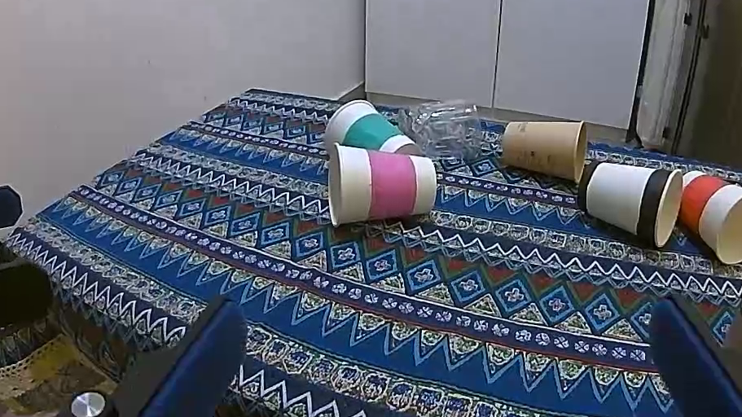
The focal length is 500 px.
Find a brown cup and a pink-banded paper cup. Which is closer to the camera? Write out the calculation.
Brown cup: at (542, 147), depth ~ 54.3 cm
Pink-banded paper cup: at (370, 184), depth ~ 43.4 cm
Compare the depths: 43.4 < 54.3
Answer: pink-banded paper cup
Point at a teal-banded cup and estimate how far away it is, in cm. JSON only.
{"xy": [357, 125], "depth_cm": 52.6}
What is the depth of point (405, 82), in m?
1.881
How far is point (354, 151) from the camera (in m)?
0.443
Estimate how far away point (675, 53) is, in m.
1.346
